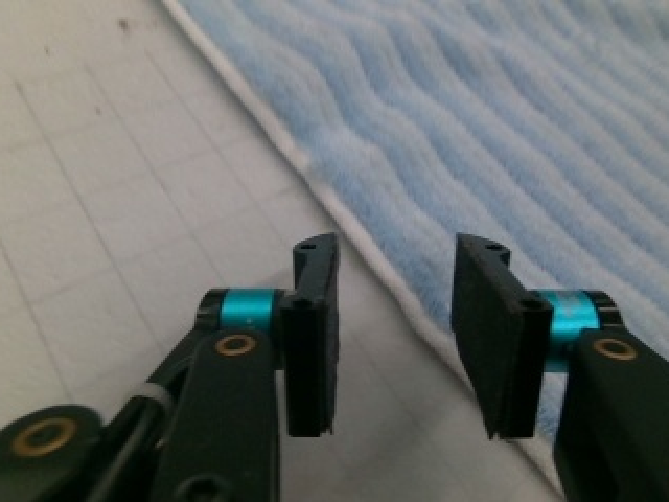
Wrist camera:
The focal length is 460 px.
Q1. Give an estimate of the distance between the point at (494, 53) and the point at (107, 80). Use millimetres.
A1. Somewhere around 152 millimetres.

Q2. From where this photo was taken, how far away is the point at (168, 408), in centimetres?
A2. That's 6.6 centimetres.

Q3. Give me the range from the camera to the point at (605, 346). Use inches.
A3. Depth: 2.7 inches.

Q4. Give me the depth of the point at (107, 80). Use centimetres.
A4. I'd estimate 14.7 centimetres.

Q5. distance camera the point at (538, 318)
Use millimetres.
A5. Roughly 69 millimetres from the viewpoint.

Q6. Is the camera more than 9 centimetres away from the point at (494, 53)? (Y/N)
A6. Y

